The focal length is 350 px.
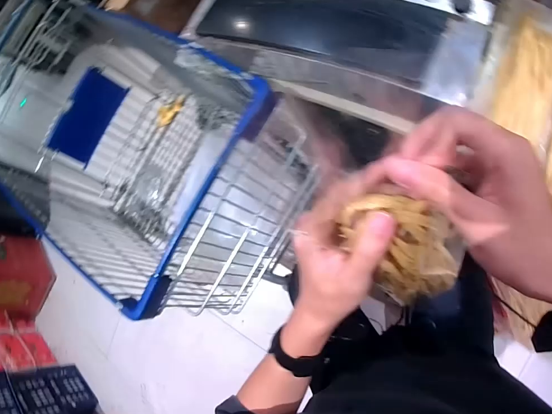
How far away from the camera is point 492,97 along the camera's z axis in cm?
40.4

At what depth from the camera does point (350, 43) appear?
421 millimetres

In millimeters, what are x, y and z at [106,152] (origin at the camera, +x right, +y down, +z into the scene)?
(-519, -173, 958)

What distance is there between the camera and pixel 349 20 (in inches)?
16.76

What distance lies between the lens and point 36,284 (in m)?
1.620

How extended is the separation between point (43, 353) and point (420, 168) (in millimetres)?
2213

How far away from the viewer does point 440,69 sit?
1.231 ft

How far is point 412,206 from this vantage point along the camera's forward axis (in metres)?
0.235

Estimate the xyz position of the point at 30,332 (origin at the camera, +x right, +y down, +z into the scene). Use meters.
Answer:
(-1.555, 0.736, 1.650)

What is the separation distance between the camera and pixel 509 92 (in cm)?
37.6

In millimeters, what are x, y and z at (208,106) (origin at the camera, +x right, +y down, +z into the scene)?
(-198, -295, 974)

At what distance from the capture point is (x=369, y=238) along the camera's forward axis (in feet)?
0.747

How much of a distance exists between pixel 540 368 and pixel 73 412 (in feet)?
6.643

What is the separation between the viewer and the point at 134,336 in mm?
1448

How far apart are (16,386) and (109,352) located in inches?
21.62
